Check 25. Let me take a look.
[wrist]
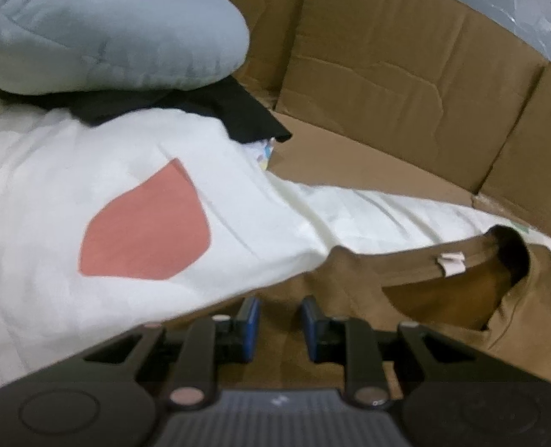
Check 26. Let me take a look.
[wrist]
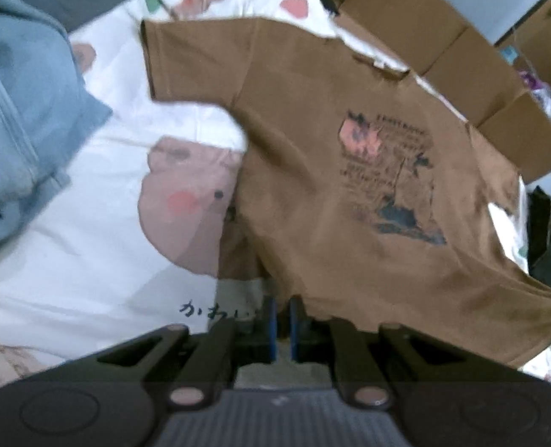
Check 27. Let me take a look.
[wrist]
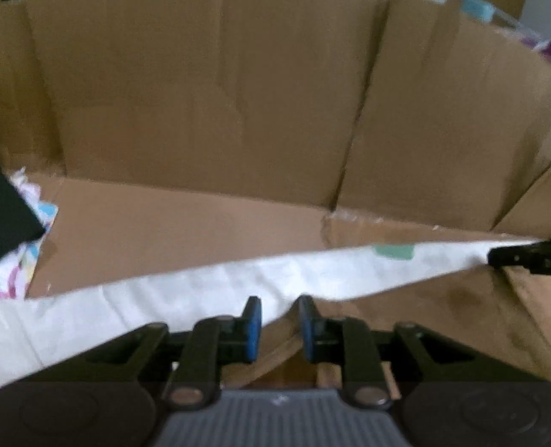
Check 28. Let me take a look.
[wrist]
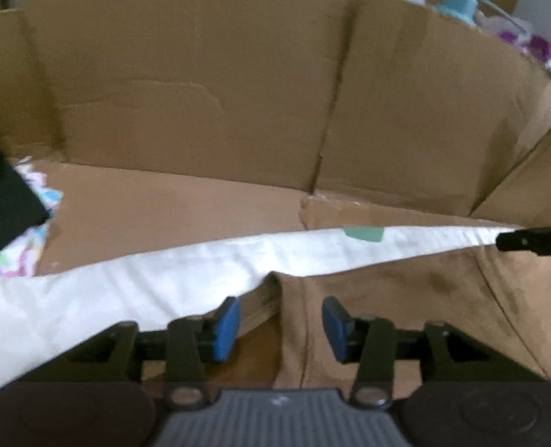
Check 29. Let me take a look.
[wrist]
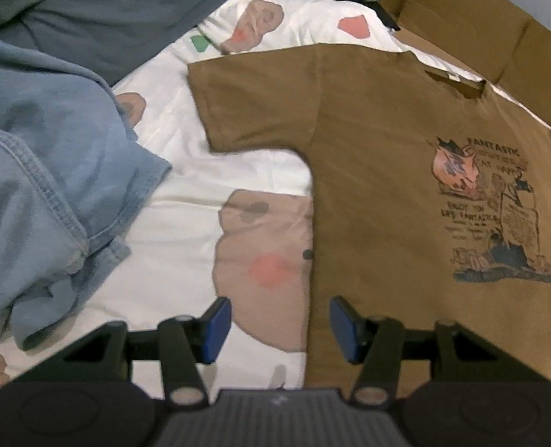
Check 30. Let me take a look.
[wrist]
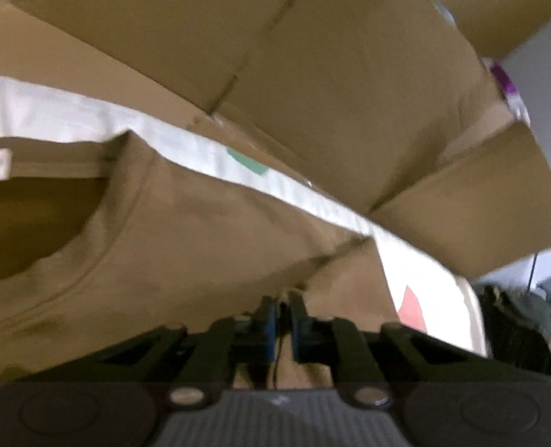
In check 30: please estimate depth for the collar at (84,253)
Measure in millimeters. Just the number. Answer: 132
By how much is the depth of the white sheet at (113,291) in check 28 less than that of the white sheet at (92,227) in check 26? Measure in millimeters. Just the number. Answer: 85
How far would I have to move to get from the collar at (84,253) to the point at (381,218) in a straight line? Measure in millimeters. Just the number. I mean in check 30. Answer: 315
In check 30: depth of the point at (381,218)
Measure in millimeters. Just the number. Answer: 355
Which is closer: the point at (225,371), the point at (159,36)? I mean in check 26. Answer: point at (225,371)
